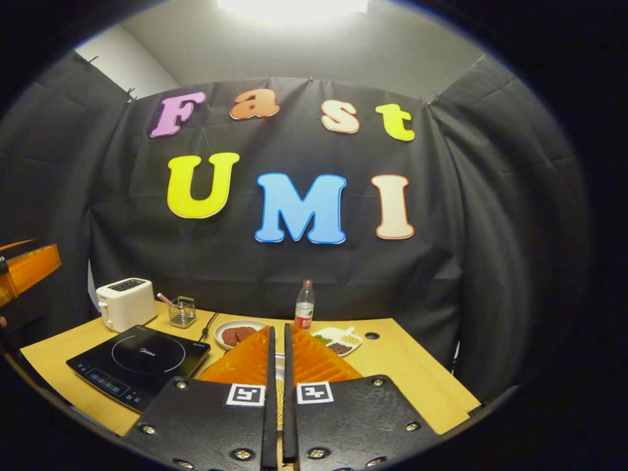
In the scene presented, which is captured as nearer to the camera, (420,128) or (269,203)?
(269,203)

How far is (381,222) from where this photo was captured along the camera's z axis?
818 mm

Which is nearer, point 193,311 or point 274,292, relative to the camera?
point 193,311

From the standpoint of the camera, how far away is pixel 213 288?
2.413 feet

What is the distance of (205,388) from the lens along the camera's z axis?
0.174ft

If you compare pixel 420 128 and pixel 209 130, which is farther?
pixel 420 128

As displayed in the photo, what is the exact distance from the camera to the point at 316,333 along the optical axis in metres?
0.639

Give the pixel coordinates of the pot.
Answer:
(279, 381)

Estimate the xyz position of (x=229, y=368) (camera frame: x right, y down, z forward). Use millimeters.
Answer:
(-38, 76, 78)

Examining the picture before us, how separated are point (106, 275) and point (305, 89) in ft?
4.868

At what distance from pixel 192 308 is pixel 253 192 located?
0.555 meters

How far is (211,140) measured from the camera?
0.761 m

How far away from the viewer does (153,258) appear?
69.6 cm

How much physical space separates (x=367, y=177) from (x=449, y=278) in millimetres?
605

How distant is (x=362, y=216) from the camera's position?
32.15 inches

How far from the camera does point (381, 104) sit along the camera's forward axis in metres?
0.878

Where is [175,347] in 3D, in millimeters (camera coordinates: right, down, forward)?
(-329, 321, 367)

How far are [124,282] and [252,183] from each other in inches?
25.26

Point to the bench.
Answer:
(70, 353)
